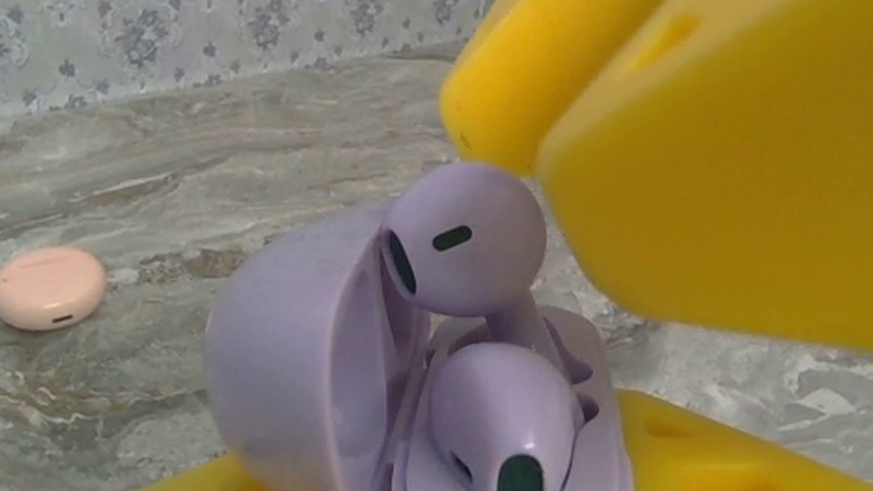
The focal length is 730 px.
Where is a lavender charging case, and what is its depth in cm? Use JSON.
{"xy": [323, 364], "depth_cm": 5.4}
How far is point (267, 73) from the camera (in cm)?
64.3
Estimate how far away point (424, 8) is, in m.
0.808
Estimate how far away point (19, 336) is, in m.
0.344
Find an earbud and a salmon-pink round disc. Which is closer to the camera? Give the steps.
Earbud: pixel (504, 415), depth ≈ 5.7 cm
Salmon-pink round disc: pixel (49, 288), depth ≈ 34.8 cm
Depths: 5.7 < 34.8
Answer: earbud
